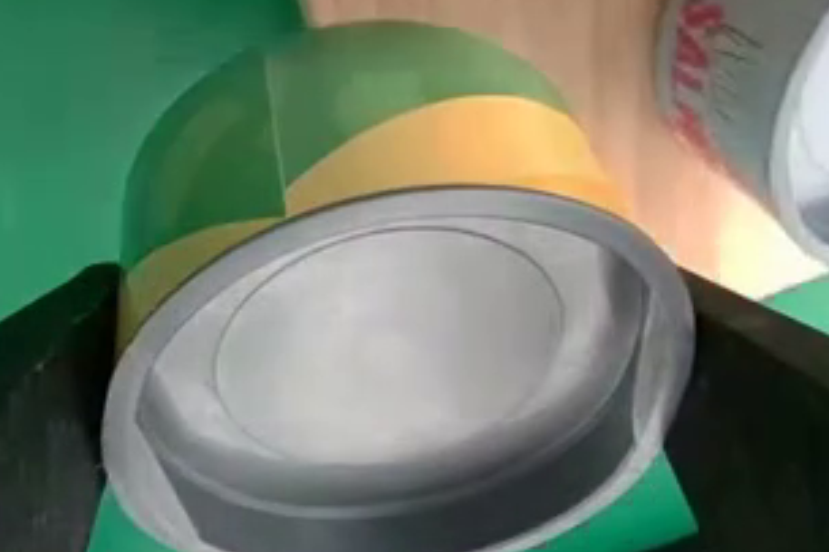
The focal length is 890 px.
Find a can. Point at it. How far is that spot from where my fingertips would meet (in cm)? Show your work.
Where the fingertips would meet: pixel (410, 313), depth ≈ 10.9 cm
Can: pixel (403, 319), depth ≈ 9.5 cm
Forward = object depth - fingertip depth = 9.5 - 10.9 = -1.4 cm
Right of the fingertips ≈ -0.2 cm
Down from the fingertips ≈ -0.2 cm
Total distance = sqrt(forward^2 + right^2 + down^2) = sqrt((-1.4)^2 + (-0.2)^2 + (-0.2)^2) = 1.4 cm
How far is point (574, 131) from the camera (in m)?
0.092
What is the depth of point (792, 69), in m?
0.126
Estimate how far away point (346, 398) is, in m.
0.100
